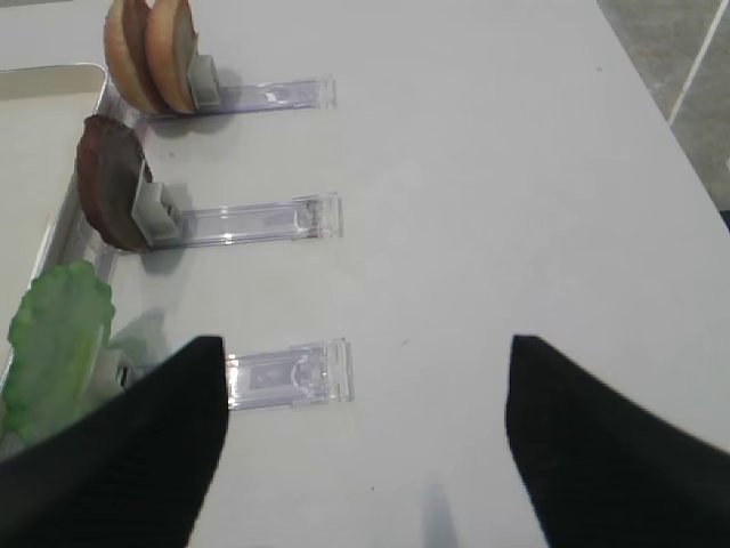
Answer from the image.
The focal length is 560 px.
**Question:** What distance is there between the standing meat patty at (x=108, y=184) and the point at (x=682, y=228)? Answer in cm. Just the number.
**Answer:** 38

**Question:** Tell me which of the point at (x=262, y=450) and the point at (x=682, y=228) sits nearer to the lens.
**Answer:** point at (x=262, y=450)

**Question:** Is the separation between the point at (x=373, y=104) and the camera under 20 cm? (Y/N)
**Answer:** N

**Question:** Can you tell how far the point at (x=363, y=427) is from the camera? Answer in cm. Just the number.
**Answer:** 32

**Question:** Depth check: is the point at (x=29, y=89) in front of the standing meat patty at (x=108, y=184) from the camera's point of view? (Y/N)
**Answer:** N

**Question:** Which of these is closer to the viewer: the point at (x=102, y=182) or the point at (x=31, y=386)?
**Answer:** point at (x=31, y=386)

